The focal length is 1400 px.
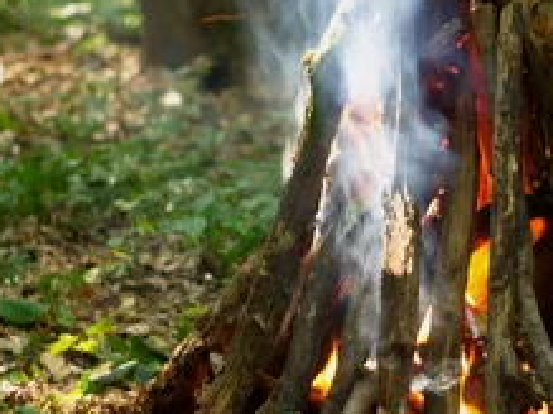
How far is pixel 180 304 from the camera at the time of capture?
5459 millimetres

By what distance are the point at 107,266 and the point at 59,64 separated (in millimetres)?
3278

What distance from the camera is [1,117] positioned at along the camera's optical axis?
682 centimetres

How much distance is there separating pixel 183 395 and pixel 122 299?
1.11 meters

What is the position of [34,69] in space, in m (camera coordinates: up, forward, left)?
(0.83, 8.55, 1.45)

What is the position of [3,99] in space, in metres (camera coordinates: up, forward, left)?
(0.59, 7.77, 1.48)

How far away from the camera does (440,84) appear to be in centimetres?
420

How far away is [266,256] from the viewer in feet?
14.1

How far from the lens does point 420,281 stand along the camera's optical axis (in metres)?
3.98

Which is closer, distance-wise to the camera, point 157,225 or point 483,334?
point 483,334

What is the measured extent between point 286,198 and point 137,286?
1.48 m

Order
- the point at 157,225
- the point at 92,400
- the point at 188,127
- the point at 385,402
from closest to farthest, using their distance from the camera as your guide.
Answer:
the point at 385,402
the point at 92,400
the point at 157,225
the point at 188,127

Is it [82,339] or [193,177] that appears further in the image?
[193,177]

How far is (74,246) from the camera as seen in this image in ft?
19.6

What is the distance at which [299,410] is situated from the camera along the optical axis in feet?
13.5

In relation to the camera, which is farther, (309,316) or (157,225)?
(157,225)

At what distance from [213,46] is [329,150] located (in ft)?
12.9

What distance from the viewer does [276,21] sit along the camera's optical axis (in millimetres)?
7852

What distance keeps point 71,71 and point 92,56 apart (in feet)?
1.12

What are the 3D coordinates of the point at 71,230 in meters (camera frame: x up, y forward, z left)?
(-0.10, 6.10, 0.87)

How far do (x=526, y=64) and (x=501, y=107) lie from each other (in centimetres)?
21

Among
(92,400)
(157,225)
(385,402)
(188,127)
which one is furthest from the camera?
(188,127)

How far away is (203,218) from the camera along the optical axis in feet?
18.1
